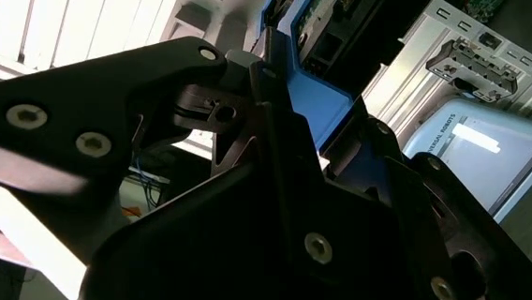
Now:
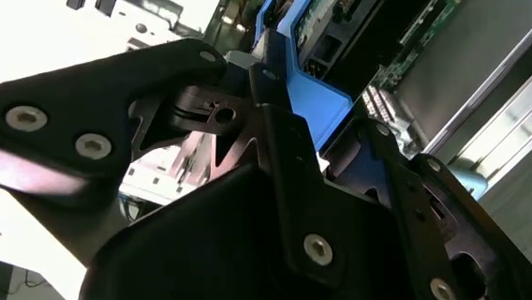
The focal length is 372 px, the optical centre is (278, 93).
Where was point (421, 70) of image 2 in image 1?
[521, 2]
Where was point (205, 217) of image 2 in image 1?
on the gripper
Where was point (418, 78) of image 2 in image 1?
[517, 10]
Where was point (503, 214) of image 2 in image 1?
[527, 200]
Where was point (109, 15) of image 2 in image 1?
out of view
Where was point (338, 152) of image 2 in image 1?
moved
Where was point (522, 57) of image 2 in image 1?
out of view
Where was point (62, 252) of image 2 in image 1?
on the gripper
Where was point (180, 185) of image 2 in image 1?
hidden
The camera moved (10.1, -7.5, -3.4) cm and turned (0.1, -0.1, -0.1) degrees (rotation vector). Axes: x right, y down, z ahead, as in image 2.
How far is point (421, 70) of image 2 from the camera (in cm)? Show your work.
Match in image 1: (521, 2)
Lens distortion: small
Corrected for the turn = (521, 2) rotated by (-0.1, 0.1, 0.1) degrees = (522, 3)
Shift in x = 522 - 421 = 101 px
Pixels from centre = 522 - 278 = 244 px
Depth = (focal length * move right - pixels from centre * move ahead) / shift = (372 * 10.1 - 244 * (-3.4)) / 101 = (3757.2 - (-829.6)) / 101 = 4586.8 / 101 = 45.4 cm
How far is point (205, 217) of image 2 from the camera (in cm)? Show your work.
Match in image 1: it moves with the camera, so can't triangulate
Estimated depth ~ 6.8 cm
